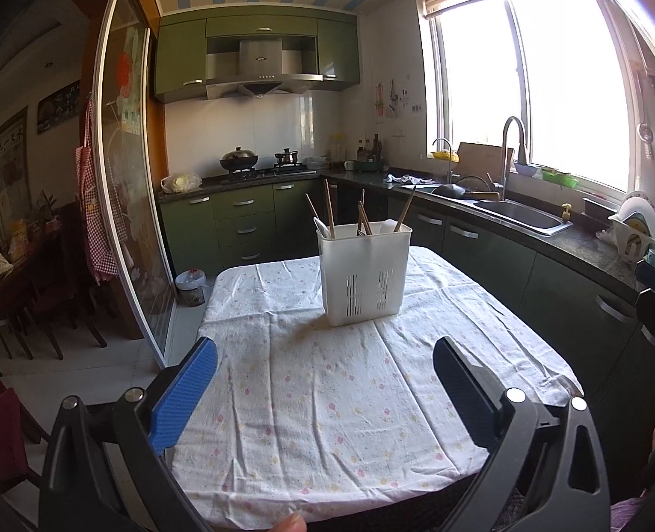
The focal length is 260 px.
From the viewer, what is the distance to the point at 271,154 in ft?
7.54

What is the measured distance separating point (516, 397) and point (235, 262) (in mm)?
2127

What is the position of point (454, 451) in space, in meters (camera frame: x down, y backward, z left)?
(0.206, -0.213, -0.143)

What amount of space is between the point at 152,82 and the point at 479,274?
2509mm

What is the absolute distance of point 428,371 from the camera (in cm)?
33.4

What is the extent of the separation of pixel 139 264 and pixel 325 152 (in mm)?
2027

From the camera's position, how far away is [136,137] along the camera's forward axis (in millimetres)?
1170

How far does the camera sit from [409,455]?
0.22 metres

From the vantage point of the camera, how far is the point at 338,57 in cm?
178.4

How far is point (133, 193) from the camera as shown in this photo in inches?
45.64

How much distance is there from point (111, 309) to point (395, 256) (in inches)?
86.72

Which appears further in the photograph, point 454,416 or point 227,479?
point 454,416

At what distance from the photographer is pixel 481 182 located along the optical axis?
3.822ft

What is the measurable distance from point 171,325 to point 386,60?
2570 mm

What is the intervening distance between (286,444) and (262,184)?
1.86 meters

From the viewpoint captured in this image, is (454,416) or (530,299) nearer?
(454,416)

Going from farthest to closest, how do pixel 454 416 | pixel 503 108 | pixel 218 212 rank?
1. pixel 218 212
2. pixel 503 108
3. pixel 454 416

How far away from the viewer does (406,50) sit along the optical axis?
142.0cm

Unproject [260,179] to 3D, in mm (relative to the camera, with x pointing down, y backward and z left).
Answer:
(-646, -1846, 499)

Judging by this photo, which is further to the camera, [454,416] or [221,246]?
[221,246]

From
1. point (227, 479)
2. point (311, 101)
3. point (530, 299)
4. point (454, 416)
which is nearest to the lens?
point (227, 479)

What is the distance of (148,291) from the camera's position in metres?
1.22

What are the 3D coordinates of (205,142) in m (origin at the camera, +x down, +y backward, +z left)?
(-1.118, -2.010, 1.102)
